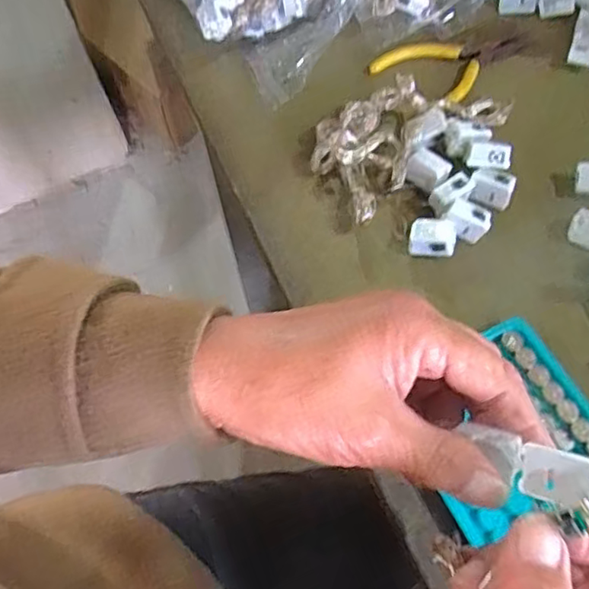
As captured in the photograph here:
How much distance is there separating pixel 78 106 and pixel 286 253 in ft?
2.92

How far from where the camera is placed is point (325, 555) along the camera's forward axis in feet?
1.49

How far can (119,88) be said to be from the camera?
128.1 cm

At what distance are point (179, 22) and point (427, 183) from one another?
0.25 metres

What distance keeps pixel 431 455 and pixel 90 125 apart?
1.11 m

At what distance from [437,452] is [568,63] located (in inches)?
13.45

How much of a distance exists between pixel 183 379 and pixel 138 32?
3.698 ft

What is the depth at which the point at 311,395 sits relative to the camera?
0.691 ft

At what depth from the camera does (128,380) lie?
0.22m

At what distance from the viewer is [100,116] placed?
45.22 inches

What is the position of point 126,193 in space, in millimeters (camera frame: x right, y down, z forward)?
(-363, -218, 1305)

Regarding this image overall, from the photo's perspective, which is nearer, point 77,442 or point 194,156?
point 77,442

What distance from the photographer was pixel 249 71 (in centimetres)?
44.5

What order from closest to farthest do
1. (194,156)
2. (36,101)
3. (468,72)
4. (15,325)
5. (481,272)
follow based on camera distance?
(15,325) < (481,272) < (468,72) < (36,101) < (194,156)

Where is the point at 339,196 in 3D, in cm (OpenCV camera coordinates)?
(3.0, -6.4, 39.7)

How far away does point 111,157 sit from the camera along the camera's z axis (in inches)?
49.50

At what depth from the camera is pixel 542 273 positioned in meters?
0.36

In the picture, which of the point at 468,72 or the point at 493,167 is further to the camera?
the point at 468,72

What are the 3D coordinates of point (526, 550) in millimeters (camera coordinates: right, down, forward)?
(74, 81, 192)

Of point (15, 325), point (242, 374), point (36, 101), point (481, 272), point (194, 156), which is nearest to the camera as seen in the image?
point (242, 374)

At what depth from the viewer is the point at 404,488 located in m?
0.31

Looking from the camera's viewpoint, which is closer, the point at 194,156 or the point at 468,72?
the point at 468,72

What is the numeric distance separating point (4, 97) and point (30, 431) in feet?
3.21
